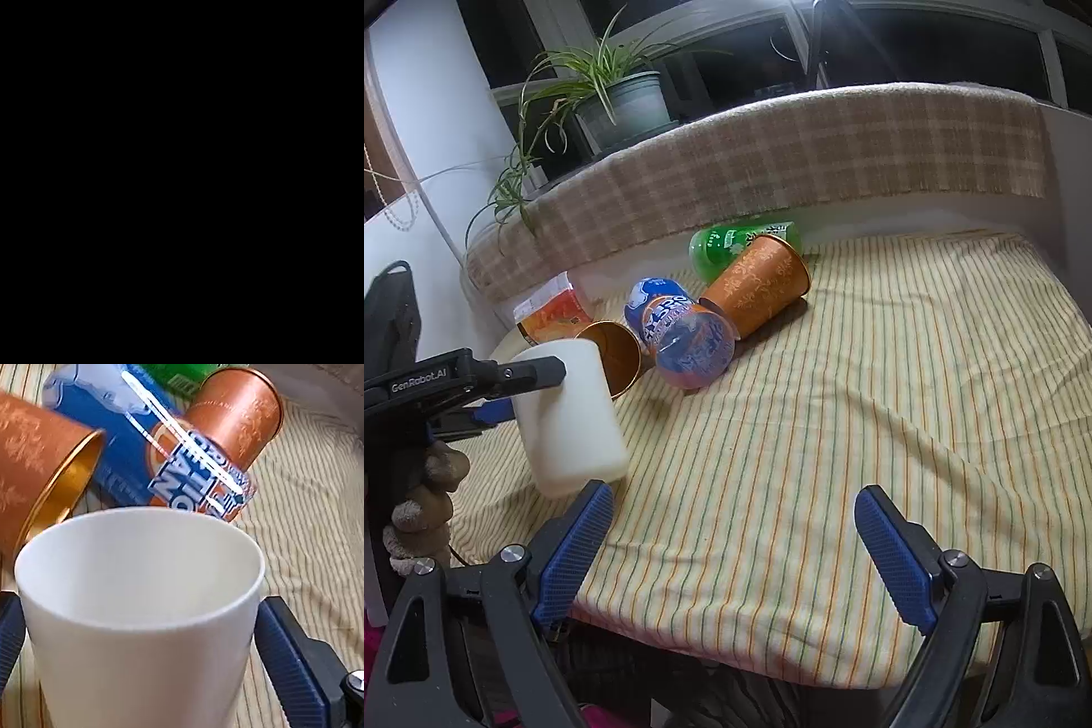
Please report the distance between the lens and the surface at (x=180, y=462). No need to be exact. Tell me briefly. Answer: Estimated at 194 millimeters.
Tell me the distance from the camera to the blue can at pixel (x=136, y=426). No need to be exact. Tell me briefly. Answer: About 190 millimeters.
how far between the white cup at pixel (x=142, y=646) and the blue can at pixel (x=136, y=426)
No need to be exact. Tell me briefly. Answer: About 133 millimeters apart.
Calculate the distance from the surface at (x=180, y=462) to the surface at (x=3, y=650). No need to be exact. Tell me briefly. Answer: Around 129 millimeters, point to point.
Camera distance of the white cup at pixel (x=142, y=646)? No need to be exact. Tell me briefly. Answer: About 86 millimeters.
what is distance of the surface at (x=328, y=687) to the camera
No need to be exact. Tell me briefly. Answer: Roughly 80 millimeters from the viewpoint.
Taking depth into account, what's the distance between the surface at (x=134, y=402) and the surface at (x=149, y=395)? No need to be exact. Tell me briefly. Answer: Somewhere around 11 millimeters.
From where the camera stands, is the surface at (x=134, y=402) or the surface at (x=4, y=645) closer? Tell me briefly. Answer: The surface at (x=4, y=645) is closest.
